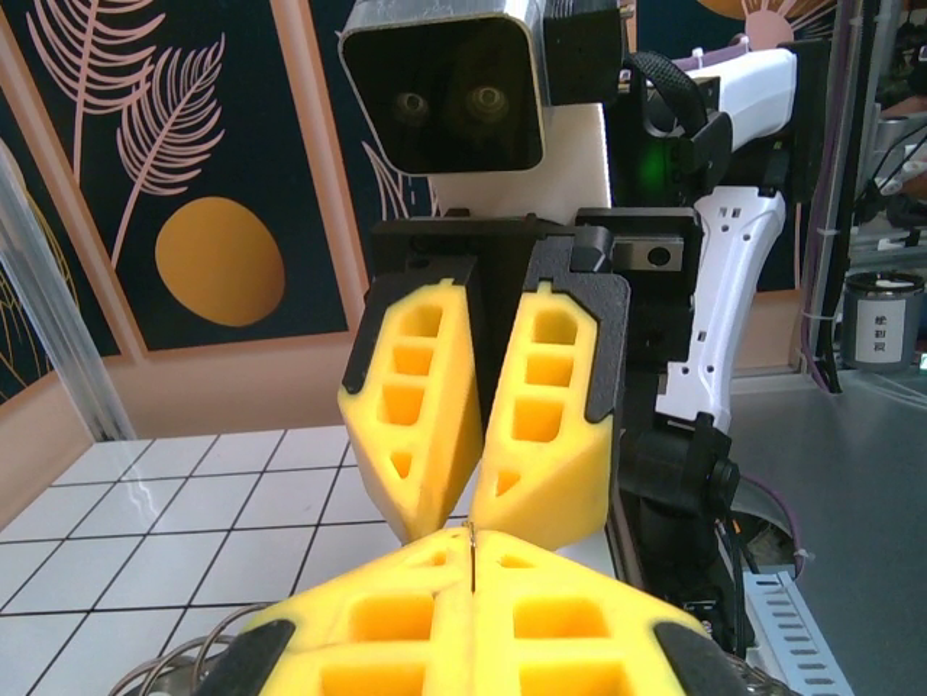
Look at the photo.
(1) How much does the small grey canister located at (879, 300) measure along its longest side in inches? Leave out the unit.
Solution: 5.0
